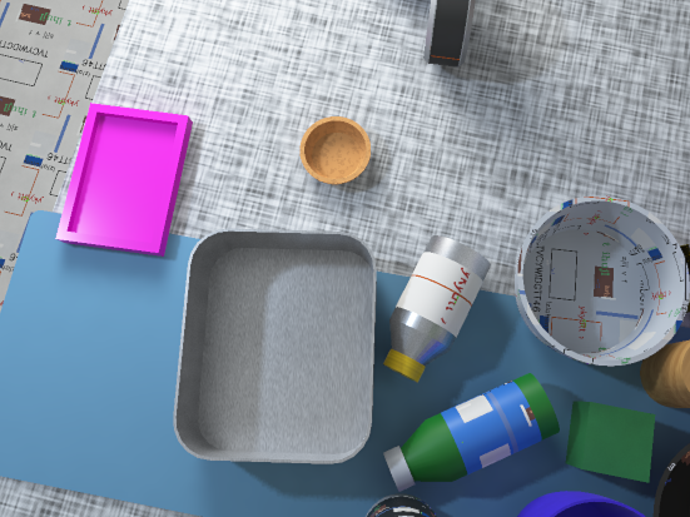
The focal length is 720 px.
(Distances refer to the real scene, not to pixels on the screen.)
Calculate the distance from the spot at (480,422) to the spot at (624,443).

4.1 in

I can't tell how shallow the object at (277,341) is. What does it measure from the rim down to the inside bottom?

2.4 in

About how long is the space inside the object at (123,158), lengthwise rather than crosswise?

4.2 in

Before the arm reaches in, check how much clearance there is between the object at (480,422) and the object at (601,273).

1.0 in

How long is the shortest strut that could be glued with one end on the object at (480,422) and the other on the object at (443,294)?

1.1 in

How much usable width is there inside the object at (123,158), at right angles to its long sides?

2.8 in

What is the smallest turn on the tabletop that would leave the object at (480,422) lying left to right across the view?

23°

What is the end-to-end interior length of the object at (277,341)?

6.4 in

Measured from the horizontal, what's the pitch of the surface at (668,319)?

83°

